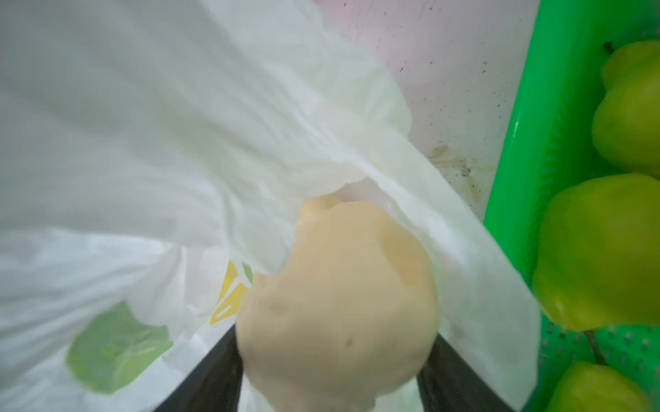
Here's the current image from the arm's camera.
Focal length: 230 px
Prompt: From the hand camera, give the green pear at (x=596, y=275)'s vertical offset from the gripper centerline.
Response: up by 0.006 m

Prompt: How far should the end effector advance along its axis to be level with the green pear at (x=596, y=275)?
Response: 0.026 m

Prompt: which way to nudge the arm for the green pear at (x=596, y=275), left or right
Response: right

